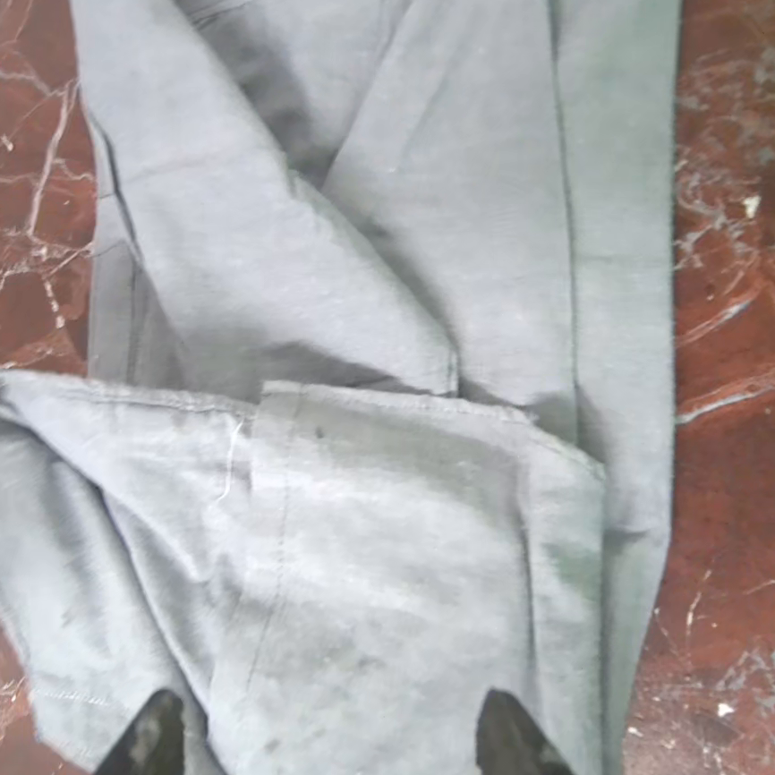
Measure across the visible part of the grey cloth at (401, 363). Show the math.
Actual span ≈ 26.8 cm
Edge pixels: (90, 355), (671, 370)
Span in pixels = √((671 - 90)² + (370 - 355)²) = 581 px
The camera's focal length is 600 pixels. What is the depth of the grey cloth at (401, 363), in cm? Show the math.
Distance from the camera = focal length · actual span / span in pixels = 600 · 26.8 / 581 = 27.7 cm
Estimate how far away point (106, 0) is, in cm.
27.7
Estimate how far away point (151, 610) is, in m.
0.234
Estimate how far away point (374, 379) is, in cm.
23.9
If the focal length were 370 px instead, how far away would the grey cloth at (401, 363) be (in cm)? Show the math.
Distance from the camera = focal length · actual span / span in pixels = 370 · 26.8 / 581 = 17.1 cm
